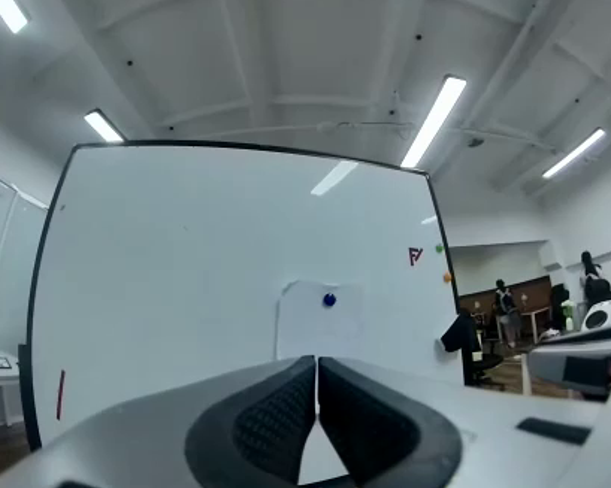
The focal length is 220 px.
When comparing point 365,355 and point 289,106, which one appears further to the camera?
point 289,106

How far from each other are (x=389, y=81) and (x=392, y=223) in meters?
2.707

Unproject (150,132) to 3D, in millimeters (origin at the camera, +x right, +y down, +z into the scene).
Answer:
(-2357, -1688, 2852)

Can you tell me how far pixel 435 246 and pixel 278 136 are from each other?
10.432ft

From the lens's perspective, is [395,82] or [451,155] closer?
[395,82]

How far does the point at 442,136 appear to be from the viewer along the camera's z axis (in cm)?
300.7

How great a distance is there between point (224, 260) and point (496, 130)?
4274 millimetres

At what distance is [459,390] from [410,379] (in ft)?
0.065

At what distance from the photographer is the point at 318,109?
9.449 feet

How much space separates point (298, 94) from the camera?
2.635 m

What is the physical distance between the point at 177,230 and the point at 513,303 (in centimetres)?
655.9

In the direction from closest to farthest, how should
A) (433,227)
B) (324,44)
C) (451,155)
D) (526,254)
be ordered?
1. (433,227)
2. (324,44)
3. (451,155)
4. (526,254)

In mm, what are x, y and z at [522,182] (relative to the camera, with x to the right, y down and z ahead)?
(4802, -1389, 3712)

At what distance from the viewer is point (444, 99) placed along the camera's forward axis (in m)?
1.603

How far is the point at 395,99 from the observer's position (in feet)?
8.526

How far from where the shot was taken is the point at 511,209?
13.437 feet

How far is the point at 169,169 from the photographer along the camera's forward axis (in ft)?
1.797

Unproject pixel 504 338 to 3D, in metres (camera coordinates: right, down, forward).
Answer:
(4.941, 2.370, 4.230)

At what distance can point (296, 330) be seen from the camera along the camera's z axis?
49.6cm

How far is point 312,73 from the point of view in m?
2.335

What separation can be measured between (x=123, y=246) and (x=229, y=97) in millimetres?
2906

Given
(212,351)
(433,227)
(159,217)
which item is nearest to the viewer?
(212,351)

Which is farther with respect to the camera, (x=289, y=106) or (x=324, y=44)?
(x=289, y=106)
